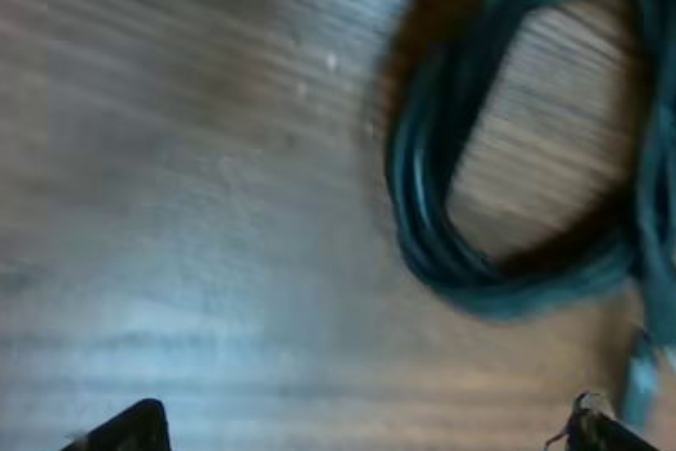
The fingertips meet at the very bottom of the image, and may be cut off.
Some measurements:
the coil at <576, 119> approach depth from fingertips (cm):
8.7
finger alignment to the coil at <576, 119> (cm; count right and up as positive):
5.9, 3.3
